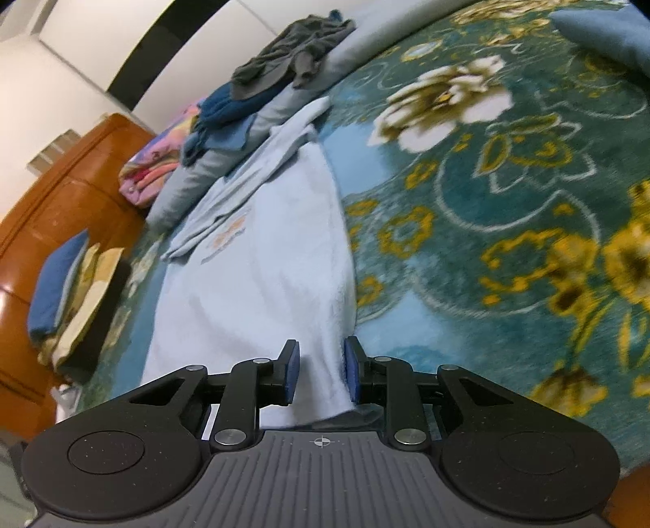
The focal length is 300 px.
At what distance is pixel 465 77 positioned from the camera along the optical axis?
0.727 feet

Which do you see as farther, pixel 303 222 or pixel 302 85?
pixel 302 85

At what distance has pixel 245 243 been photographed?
327mm

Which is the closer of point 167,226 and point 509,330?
point 509,330

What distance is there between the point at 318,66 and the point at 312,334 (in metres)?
0.496

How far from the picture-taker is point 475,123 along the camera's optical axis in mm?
182

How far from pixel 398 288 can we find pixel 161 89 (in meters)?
2.163

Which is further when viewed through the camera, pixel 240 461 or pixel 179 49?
pixel 179 49

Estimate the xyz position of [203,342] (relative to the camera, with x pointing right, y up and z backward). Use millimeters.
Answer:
(-100, -55, -242)

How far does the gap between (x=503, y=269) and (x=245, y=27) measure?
1.982 meters

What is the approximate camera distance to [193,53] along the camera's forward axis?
138.7 centimetres

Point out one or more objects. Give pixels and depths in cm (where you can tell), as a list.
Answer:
- blue garment [609, 32]
- wooden headboard [61, 211]
- grey bolster [365, 44]: 42.6 cm

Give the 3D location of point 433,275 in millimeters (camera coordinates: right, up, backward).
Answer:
(59, 1, -152)

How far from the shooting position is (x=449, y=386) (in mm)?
76

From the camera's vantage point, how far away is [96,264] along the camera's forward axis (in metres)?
0.799

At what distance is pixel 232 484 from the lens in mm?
43

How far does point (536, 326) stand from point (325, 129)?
354 mm

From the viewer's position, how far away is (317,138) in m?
0.346
